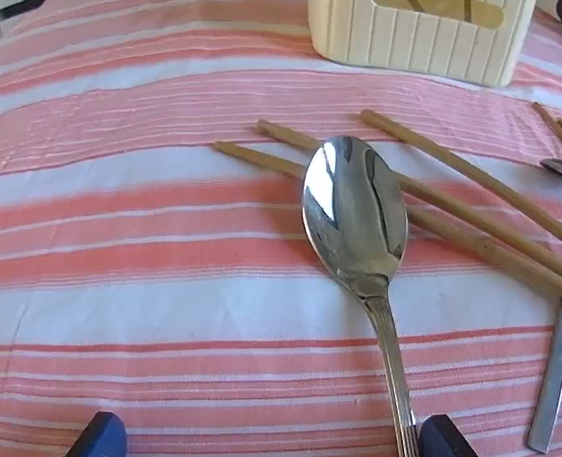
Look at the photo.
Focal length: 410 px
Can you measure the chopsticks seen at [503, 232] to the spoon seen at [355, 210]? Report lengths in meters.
0.070 m
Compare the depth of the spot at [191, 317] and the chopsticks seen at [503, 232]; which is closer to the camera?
The spot at [191, 317]
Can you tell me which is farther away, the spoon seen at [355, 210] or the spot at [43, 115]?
The spot at [43, 115]
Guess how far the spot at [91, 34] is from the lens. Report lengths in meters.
0.332 m
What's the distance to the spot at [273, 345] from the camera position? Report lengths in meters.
0.126 m
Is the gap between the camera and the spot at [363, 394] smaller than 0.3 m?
Yes
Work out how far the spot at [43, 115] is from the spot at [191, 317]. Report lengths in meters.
0.193 m
